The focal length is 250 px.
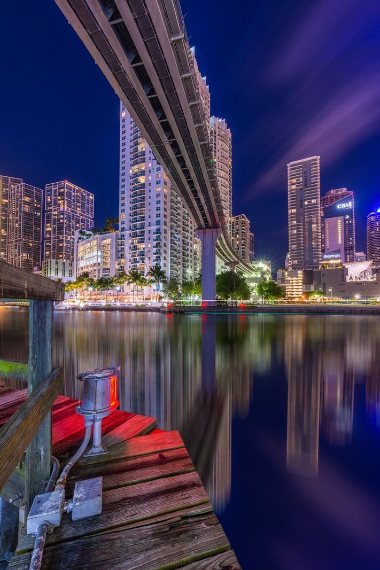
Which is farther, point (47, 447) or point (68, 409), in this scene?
point (68, 409)

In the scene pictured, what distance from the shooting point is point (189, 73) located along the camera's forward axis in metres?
22.7

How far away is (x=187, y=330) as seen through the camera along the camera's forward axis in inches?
925

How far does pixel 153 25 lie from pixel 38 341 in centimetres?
2462

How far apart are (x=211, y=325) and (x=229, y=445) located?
23719 mm

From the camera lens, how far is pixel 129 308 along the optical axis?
3056 inches

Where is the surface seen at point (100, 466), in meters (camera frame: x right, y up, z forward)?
(-1.08, -2.20, 3.01)

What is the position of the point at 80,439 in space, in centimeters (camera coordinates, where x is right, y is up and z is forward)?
(-158, -224, 361)

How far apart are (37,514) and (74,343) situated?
15.9 meters

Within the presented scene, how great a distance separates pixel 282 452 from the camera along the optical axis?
5.00 m

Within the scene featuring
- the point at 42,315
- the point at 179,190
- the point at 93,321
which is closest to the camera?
the point at 42,315

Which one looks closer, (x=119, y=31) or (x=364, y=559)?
(x=364, y=559)

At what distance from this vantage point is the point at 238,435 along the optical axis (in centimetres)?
556

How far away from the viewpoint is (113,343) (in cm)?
1636

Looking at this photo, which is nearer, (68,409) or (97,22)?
(68,409)

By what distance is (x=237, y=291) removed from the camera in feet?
219

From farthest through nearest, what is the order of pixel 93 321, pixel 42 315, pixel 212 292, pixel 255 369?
pixel 212 292
pixel 93 321
pixel 255 369
pixel 42 315

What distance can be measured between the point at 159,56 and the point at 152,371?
2437 cm

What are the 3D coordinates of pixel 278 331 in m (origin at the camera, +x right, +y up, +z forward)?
(8.19, -4.33, 23.26)

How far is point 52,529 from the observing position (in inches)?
82.5

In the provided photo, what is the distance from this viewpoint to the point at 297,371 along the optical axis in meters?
10.3

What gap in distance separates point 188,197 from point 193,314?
72.3 ft

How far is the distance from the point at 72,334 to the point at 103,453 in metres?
20.0
